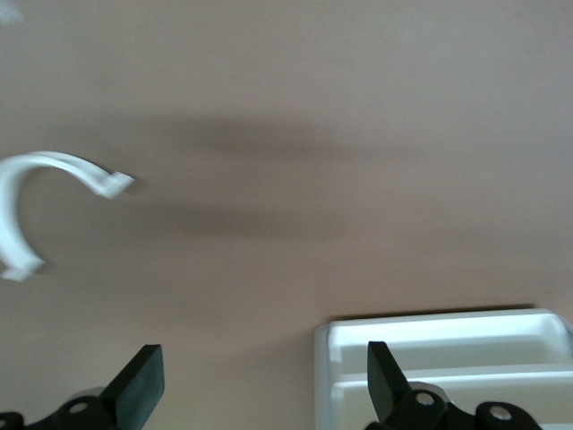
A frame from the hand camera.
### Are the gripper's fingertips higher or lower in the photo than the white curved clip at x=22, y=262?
Lower.

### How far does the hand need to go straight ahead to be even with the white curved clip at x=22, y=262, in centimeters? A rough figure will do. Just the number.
25

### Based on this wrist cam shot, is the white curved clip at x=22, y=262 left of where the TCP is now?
Yes.

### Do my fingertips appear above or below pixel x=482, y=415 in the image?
Above.

